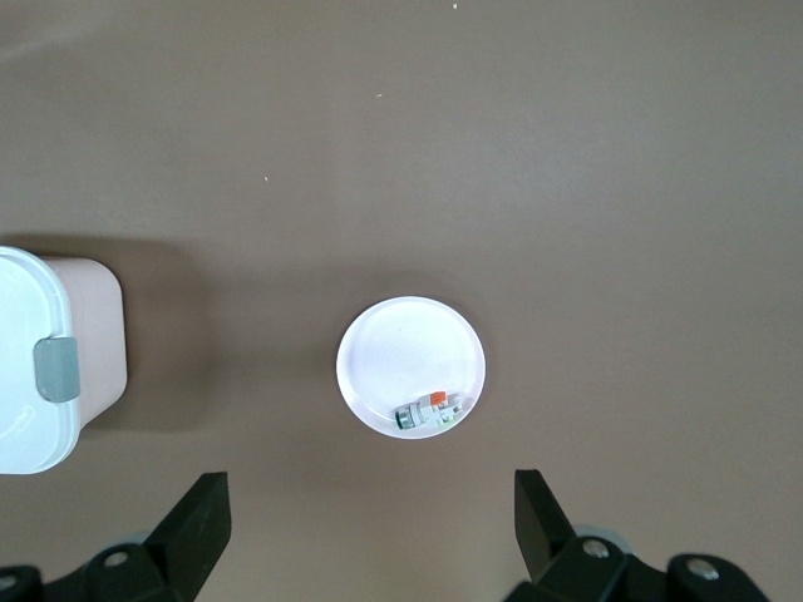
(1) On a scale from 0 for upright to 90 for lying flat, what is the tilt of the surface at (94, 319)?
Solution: Approximately 12 deg
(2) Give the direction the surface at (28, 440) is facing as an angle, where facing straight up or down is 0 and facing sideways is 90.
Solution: Approximately 1 deg
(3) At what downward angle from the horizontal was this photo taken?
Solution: Approximately 80 deg
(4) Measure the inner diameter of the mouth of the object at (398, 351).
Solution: Approximately 17 centimetres
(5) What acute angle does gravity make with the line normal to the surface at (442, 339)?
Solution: Approximately 2 deg
